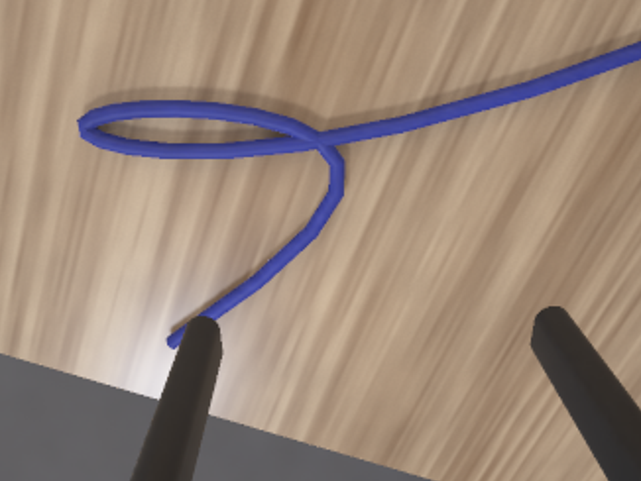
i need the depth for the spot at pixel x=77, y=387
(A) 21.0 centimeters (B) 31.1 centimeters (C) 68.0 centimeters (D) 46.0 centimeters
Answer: (C) 68.0 centimeters
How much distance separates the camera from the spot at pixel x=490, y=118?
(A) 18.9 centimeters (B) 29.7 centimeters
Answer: (A) 18.9 centimeters
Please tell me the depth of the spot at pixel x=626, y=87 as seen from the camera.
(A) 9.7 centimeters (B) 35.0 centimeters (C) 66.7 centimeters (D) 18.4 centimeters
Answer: (D) 18.4 centimeters
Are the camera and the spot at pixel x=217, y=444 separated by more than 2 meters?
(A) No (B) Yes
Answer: (A) No
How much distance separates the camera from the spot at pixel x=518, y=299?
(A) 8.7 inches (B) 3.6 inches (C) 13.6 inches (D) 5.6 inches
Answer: (A) 8.7 inches
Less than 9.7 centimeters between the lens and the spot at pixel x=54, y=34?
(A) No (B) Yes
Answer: (A) No
